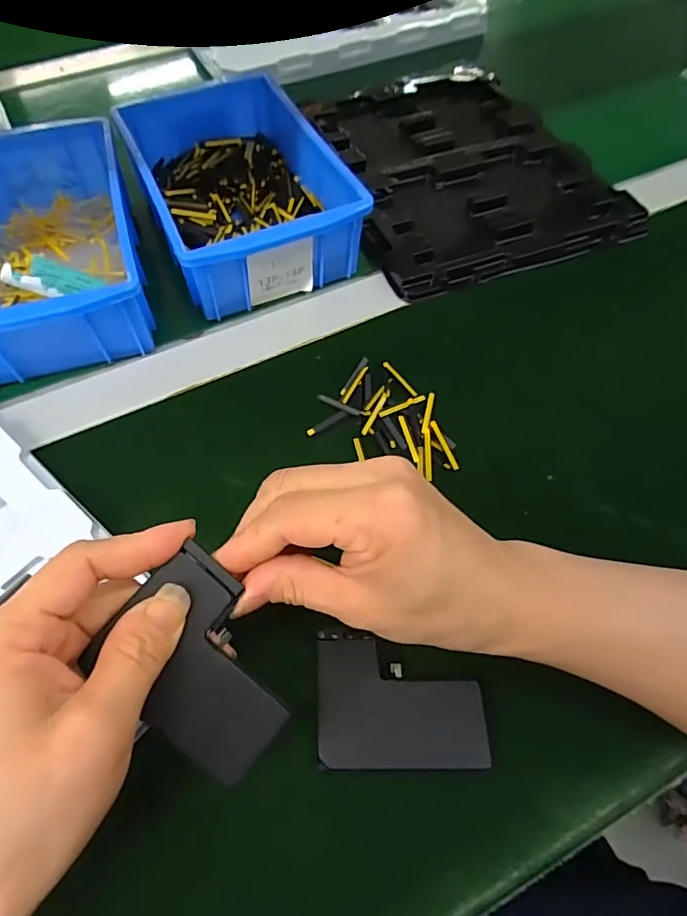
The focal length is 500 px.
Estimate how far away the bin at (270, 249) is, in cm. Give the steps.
Opposite edges: (206, 83), (295, 294)
Actual span ≈ 17.8 cm
Span in the image = √((295 - 206)² + (294 - 83)²) = 229 px
Depth = focal length × actual span / span in the image = 500 × 17.8 / 229 = 38.9 cm
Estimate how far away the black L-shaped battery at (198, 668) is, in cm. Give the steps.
Opposite edges: (125, 604), (281, 730)
Actual span ≈ 7.7 cm
Span in the image = √((281 - 125)² + (730 - 604)²) = 201 px
Depth = focal length × actual span / span in the image = 500 × 7.7 / 201 = 19.2 cm
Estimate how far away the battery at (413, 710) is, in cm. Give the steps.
Opposite edges: (317, 702), (483, 702)
Actual span ≈ 7.8 cm
Span in the image = 483 - 317 = 166 px
Depth = focal length × actual span / span in the image = 500 × 7.8 / 166 = 23.5 cm
